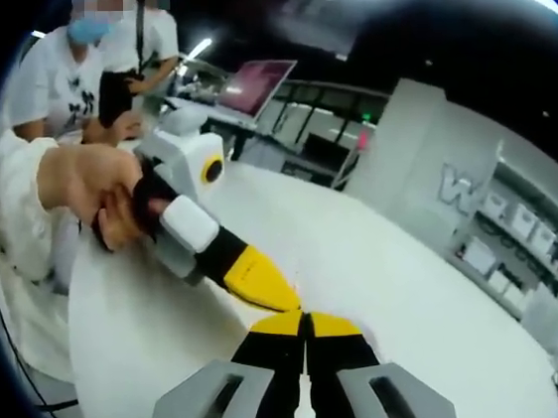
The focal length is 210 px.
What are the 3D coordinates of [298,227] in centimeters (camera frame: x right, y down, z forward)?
(3.7, 3.6, 40.3)

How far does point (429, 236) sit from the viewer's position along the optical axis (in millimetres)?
2134

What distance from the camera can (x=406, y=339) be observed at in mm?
198

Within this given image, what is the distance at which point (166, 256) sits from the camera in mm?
131

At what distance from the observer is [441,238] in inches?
79.37

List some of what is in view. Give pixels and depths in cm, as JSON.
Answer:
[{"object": "wall panel", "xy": [464, 182], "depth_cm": 184.5}, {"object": "laptop", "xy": [253, 77], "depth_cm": 65.0}]

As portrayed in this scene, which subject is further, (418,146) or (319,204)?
(418,146)

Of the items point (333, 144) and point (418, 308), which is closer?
point (418, 308)

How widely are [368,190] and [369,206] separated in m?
0.22

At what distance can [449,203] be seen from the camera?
6.512 feet

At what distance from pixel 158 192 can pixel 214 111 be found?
605mm

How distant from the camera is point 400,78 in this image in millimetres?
2339

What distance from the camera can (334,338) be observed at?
7.9cm

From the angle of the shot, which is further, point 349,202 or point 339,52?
point 349,202

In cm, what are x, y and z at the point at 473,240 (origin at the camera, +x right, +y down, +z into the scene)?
(198.3, 32.0, 146.1)

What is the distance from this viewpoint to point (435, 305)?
0.31m

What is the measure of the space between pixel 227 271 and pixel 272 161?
2.36m

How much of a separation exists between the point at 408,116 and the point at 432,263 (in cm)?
253.3
